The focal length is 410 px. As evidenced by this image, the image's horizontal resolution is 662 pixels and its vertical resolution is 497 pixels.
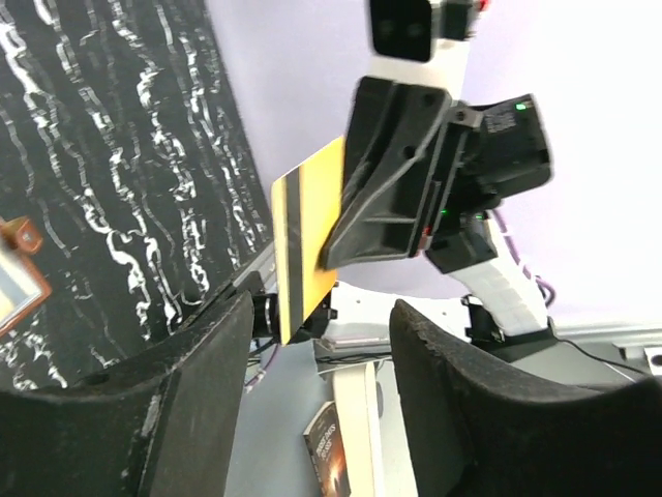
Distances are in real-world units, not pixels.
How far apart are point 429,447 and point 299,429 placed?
71.6 centimetres

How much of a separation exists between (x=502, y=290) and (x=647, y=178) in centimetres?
41.3

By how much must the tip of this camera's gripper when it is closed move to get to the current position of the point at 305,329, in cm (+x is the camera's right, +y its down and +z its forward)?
(-2.1, 8.2, 37.2)

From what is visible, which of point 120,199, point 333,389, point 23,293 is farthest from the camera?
point 333,389

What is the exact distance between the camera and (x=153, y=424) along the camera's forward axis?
0.07 metres

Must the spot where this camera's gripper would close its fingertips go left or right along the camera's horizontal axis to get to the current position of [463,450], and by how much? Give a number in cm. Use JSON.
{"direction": "right", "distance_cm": 2.6}

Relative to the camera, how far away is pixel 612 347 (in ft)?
2.51

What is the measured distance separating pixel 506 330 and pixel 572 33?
443 mm

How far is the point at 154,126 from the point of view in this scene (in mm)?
488

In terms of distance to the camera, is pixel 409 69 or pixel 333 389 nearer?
pixel 409 69

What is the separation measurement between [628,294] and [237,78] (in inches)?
31.72

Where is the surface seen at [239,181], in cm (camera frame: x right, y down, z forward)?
(-14.0, -11.5, 67.4)

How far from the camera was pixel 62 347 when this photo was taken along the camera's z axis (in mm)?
331

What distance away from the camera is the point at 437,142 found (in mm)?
231

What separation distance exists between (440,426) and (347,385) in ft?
2.87

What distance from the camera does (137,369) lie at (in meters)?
0.08

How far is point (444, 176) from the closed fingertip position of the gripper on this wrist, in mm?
144

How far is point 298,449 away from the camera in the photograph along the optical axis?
0.73 m

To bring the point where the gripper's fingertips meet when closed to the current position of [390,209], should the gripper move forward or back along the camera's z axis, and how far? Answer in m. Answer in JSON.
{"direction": "forward", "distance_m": 0.091}

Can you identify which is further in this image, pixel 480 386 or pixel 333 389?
pixel 333 389

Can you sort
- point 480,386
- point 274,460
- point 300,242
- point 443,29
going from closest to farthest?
point 480,386 → point 300,242 → point 443,29 → point 274,460

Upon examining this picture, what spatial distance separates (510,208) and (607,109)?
202 millimetres

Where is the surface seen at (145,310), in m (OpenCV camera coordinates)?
(-0.188, 0.062, 0.426)

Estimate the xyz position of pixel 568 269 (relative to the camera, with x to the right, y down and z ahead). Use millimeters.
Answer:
(448, 34, 736)

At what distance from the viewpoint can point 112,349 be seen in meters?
0.38

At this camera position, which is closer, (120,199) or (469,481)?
(469,481)

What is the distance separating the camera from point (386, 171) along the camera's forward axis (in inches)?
8.49
